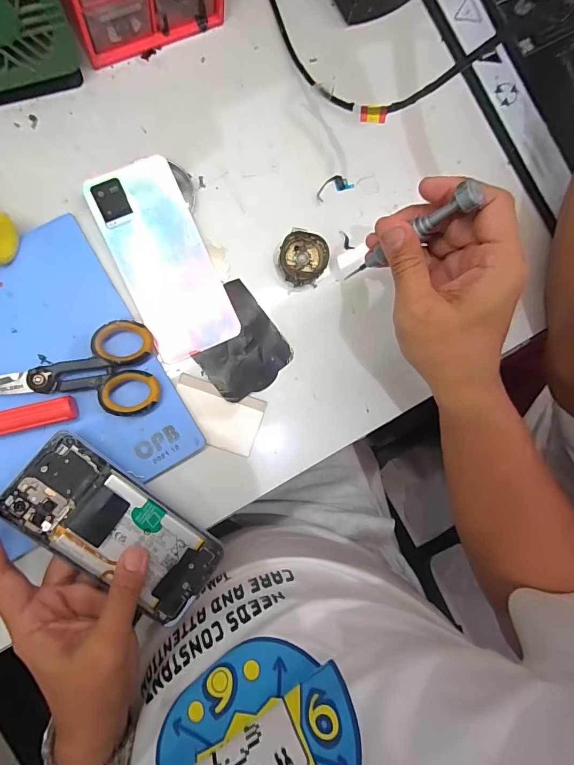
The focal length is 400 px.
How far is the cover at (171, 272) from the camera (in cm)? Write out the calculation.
Edge pixels: (121, 167), (205, 350)
True span ≈ 16.9 cm
Span in pixels = sqrt((205 - 121)^2 + (350 - 167)^2) = 201 px
Distance from the camera = focal length * true span / span in pixels = 400 * 16.9 / 201 = 33.6 cm
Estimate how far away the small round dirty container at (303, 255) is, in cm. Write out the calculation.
Edge pixels: (299, 229), (299, 287)
True span ≈ 5.0 cm
Span in pixels = 287 - 229 = 58 px
Distance from the camera = focal length * true span / span in pixels = 400 * 5.0 / 58 = 34.5 cm
